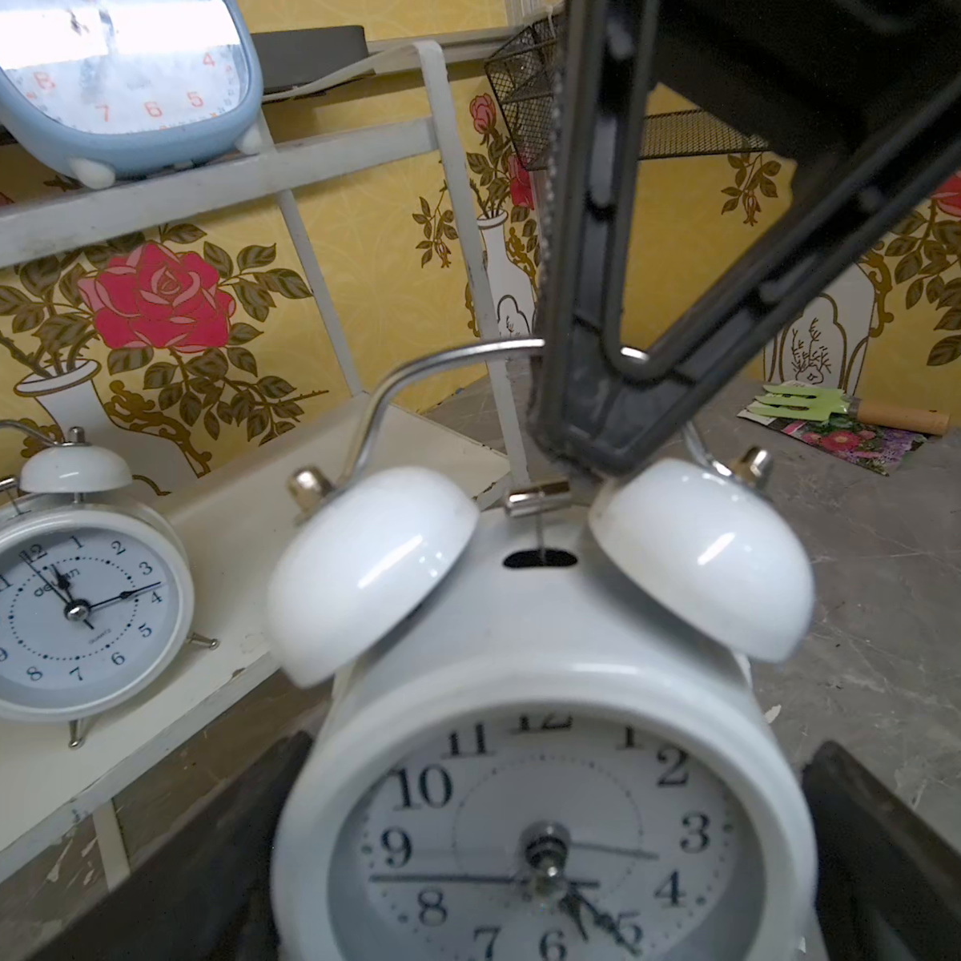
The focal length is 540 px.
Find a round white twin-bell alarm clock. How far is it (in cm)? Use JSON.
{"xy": [545, 798], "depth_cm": 7.0}
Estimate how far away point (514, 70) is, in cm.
74.3
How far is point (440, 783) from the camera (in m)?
0.069
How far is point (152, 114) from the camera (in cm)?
20.3
